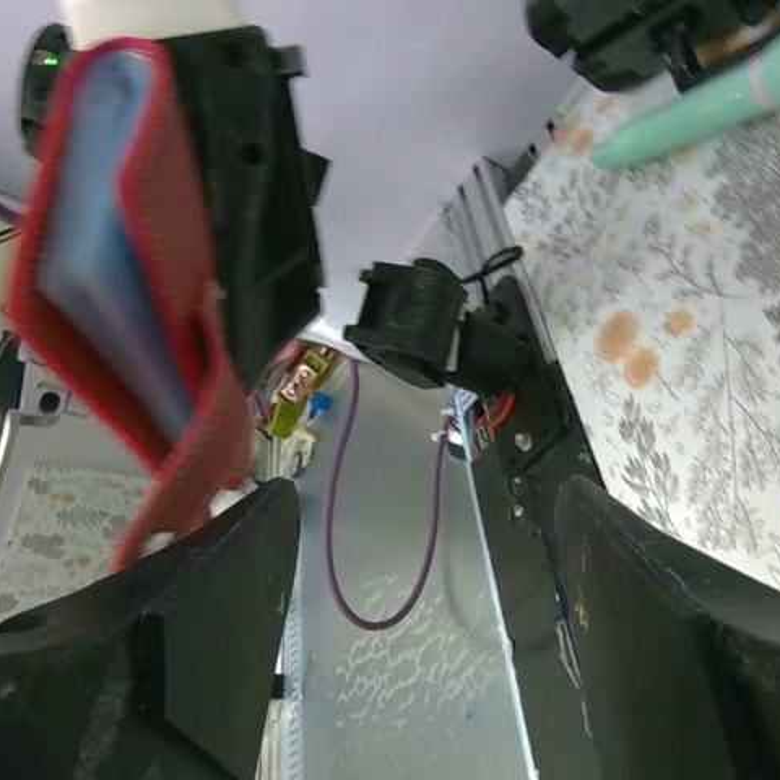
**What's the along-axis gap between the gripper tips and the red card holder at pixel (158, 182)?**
0.041 metres

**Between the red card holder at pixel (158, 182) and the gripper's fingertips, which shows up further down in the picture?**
the gripper's fingertips

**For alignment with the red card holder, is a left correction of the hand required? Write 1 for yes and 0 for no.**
1

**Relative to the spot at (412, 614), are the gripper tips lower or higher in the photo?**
higher

